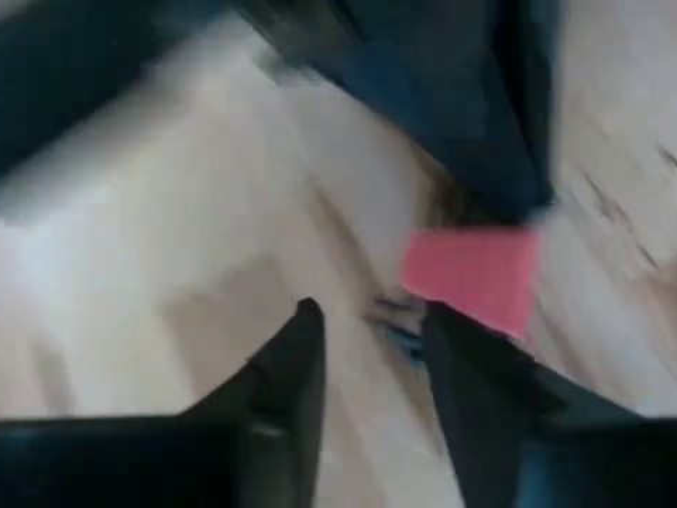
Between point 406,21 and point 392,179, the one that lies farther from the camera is point 392,179.
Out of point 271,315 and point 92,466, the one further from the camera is point 271,315.
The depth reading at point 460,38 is 80 millimetres.
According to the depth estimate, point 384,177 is 143 millimetres from the camera.
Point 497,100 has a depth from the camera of 98 millimetres.
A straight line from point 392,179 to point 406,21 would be 70 millimetres long.
